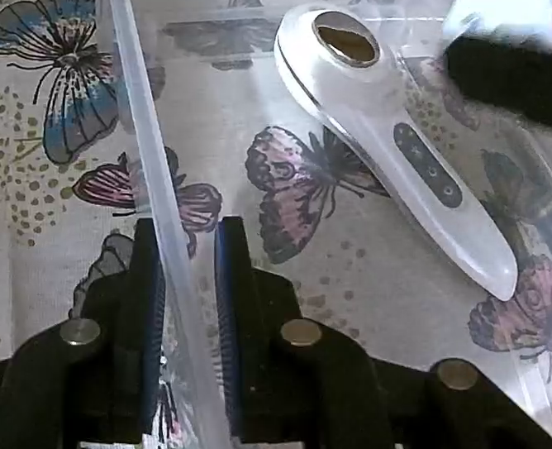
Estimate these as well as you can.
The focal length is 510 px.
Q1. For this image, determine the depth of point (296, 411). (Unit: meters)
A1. The camera is 0.077 m from point (296, 411).

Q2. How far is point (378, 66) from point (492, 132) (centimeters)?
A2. Around 9.4 cm.

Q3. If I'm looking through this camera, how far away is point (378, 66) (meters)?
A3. Point (378, 66) sits about 0.197 m away.

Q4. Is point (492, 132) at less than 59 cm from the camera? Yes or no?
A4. yes

